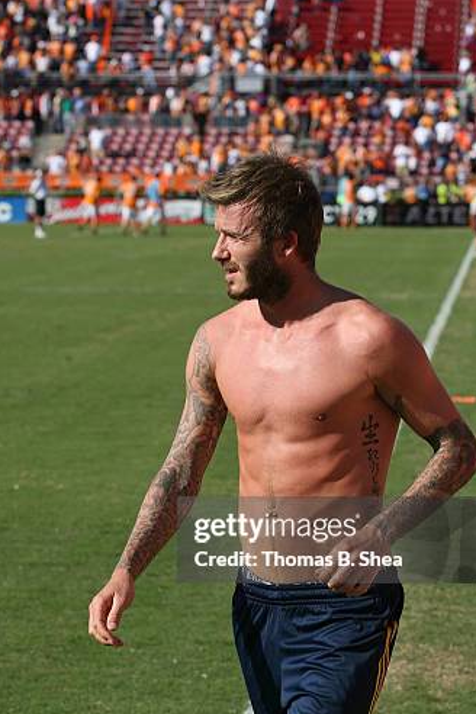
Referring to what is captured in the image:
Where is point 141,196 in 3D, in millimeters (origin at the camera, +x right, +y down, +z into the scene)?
(-3023, -5022, 53253)

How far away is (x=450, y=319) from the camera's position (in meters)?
23.2

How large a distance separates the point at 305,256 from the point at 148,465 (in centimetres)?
817

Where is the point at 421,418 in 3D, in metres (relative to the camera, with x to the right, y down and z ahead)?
(0.49, 0.16, 4.52)

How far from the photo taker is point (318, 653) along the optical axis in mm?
4375

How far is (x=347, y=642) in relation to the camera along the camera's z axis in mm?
4364

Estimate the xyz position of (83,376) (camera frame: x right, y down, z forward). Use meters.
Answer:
(-1.60, 0.20, 17.52)

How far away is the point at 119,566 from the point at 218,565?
22.3 inches

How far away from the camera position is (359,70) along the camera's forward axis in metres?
63.2

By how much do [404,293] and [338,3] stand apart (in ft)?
151

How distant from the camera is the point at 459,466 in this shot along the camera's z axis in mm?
4516

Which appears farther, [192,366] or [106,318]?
[106,318]

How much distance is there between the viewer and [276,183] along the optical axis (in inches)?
175

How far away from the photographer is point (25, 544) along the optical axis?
32.5 feet

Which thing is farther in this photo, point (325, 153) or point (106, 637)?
point (325, 153)

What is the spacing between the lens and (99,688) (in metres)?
7.19

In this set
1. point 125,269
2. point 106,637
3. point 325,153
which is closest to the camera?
point 106,637

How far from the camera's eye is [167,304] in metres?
26.0

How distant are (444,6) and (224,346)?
66.4m

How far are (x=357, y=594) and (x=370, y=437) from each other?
1.45 ft

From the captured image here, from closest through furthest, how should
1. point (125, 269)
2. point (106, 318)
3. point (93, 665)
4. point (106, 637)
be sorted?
point (106, 637) → point (93, 665) → point (106, 318) → point (125, 269)

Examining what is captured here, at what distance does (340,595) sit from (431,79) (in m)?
58.5

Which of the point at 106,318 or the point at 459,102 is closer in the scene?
the point at 106,318
